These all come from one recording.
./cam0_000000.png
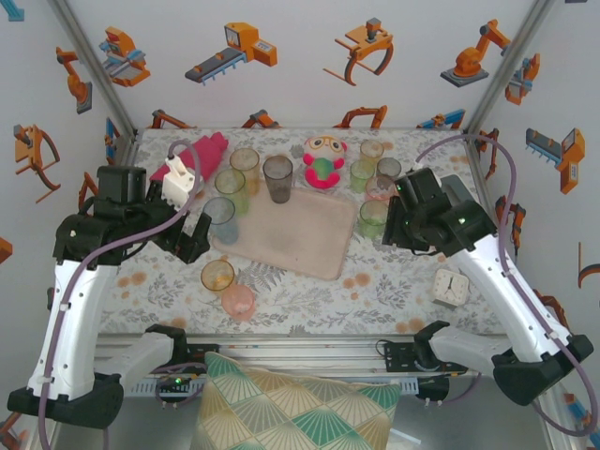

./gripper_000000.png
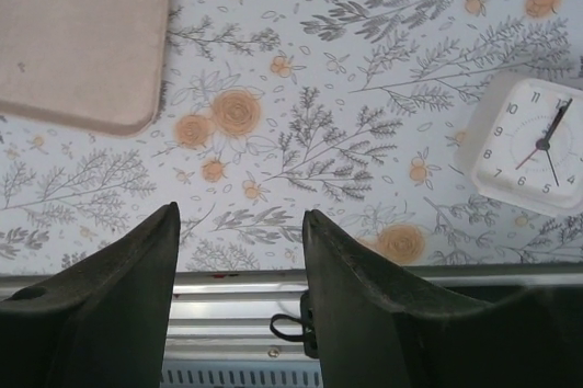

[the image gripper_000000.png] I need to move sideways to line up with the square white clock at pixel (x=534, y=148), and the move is 20.6 centimeters to the right.
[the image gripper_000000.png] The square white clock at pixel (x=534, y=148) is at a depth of 30.3 centimeters.
